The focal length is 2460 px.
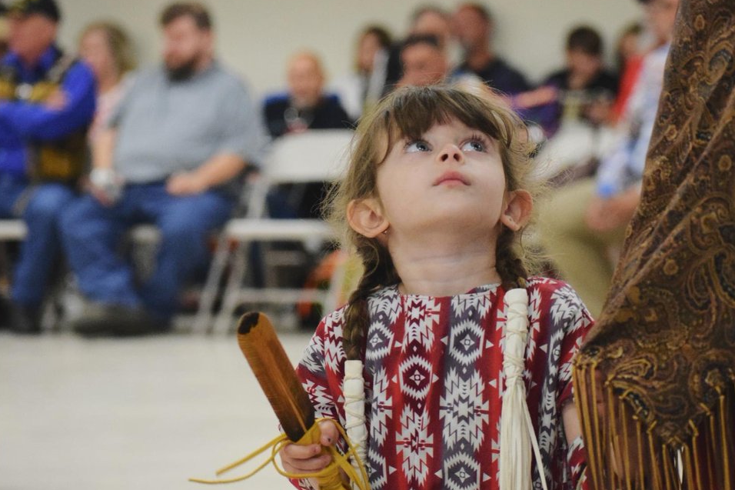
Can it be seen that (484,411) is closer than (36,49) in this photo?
Yes

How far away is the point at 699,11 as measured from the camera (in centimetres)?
245

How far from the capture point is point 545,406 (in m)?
2.69

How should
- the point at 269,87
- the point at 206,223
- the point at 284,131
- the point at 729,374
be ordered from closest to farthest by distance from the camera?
the point at 729,374, the point at 206,223, the point at 284,131, the point at 269,87

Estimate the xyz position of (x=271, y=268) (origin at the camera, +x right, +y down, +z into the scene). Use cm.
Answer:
(-44, 10, 1116)

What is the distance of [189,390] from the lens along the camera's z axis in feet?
23.3

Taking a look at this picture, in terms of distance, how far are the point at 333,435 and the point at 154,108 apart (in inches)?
321

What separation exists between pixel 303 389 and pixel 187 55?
27.3ft

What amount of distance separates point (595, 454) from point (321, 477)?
1.15 ft

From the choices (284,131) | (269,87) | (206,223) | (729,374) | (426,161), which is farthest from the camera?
(269,87)

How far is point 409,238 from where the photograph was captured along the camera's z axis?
2.88 m

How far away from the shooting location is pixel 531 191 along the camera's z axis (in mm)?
3044

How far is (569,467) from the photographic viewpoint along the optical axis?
269cm

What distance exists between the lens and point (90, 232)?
33.8 feet

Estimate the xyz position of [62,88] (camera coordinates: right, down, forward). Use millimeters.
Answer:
(-1335, -684, 10757)

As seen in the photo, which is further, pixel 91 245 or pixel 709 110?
pixel 91 245

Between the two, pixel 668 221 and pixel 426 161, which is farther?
pixel 426 161

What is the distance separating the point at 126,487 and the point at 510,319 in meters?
2.15

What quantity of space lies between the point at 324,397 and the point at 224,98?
784cm

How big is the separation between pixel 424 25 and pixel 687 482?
8.69 meters

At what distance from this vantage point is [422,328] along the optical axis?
274 cm

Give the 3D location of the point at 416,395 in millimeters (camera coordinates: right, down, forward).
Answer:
(54, 167, 2718)

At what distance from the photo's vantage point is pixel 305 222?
10364mm
